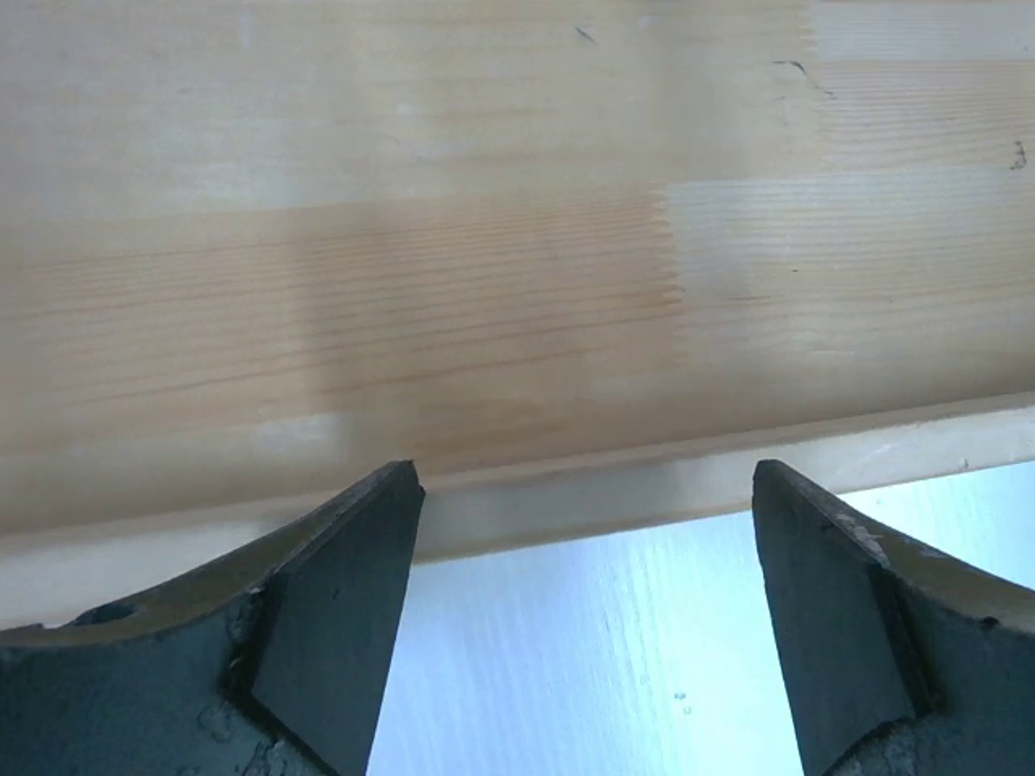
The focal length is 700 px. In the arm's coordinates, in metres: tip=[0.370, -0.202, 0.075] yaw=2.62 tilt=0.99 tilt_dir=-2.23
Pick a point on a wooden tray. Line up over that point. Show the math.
Wooden tray: pixel (579, 249)
Spot straight below the gripper: (574, 476)
Offset right in the picture ≈ 0.011 m
Offset up in the picture ≈ 0.067 m
Picture right, in the arm's axes = (cos(yaw), sin(yaw)) = (cos(2.62), sin(2.62)) = (-0.867, 0.498)
Picture up, in the arm's axes = (-sin(yaw), cos(yaw)) = (-0.498, -0.867)
Move = offset right × picture right + offset up × picture up = 0.011 × (-0.867, 0.498) + 0.067 × (-0.498, -0.867) = (-0.043, -0.053) m
Target = tip + move = (0.370, -0.202) + (-0.043, -0.053) = (0.327, -0.255) m
Length of the move = √((-0.043)² + (-0.053)²) = 0.068 m
Lined up to begin with (within 0.02 m)? 0.068 ≥ 0.02, so no
